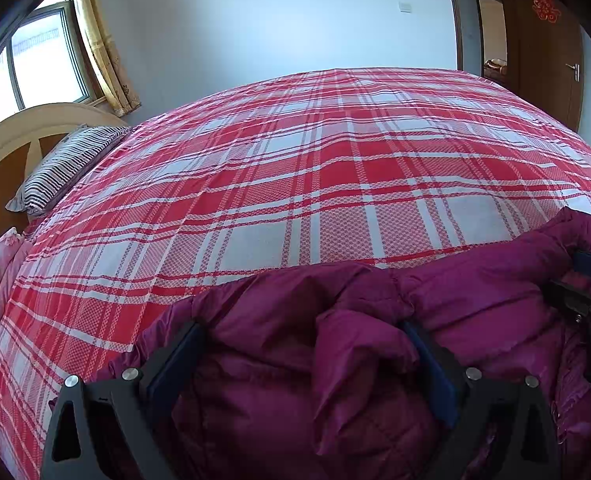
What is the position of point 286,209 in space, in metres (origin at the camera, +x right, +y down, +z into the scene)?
(-0.007, -0.023, 0.182)

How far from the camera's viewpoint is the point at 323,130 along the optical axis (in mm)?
272

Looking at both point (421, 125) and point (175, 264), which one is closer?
point (175, 264)

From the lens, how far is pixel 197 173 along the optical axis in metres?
0.273

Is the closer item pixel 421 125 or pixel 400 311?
pixel 400 311

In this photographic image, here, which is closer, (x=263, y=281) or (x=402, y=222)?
(x=263, y=281)

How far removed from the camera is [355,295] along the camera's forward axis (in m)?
0.100

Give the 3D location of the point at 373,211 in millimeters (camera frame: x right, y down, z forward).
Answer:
(52, -20, 157)

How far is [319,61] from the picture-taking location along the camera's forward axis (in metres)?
1.457

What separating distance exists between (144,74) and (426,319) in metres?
2.335

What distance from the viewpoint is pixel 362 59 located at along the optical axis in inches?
55.65

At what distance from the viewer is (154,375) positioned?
0.206ft

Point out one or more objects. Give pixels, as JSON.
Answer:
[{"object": "window", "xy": [41, 69]}, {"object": "brown wooden door", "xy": [544, 53]}]

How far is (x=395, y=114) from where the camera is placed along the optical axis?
28.2cm

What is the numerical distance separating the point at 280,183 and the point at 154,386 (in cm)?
18.3

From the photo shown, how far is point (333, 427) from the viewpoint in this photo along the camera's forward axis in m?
0.064

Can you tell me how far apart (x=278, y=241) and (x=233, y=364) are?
0.088 metres

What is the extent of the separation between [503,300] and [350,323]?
3.30 inches
